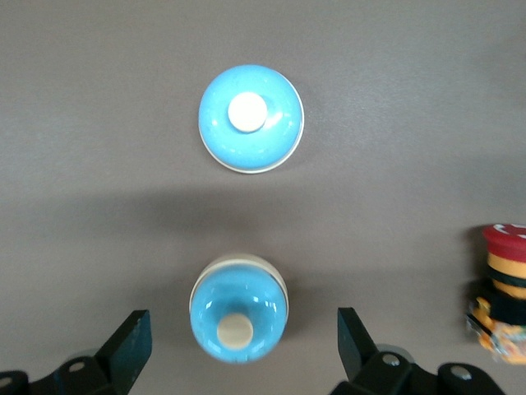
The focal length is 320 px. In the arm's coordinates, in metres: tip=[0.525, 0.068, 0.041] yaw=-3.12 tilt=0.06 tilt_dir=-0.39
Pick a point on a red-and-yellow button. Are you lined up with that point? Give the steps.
Red-and-yellow button: at (503, 297)
Spot straight below the gripper: (246, 305)
Gap right in the picture ≈ 0.147 m
Gap up in the picture ≈ -0.001 m
Picture right, in the arm's axes = (cos(yaw), sin(yaw)) = (cos(-3.12), sin(-3.12)) = (-1.000, -0.022)
Picture up, in the arm's axes = (-sin(yaw), cos(yaw)) = (0.022, -1.000)
Move = gap right · picture right + gap up · picture up = 0.147 · (-1.000, -0.022) + (-0.001) · (0.022, -1.000) = (-0.147, -0.002) m
New position = tip + move = (0.525, 0.068) + (-0.147, -0.002) = (0.378, 0.066) m
Length of the move = √((-0.147)² + (-0.002)²) = 0.147 m
Lined up (within 0.02 m)? 0.147 ≥ 0.02, so no
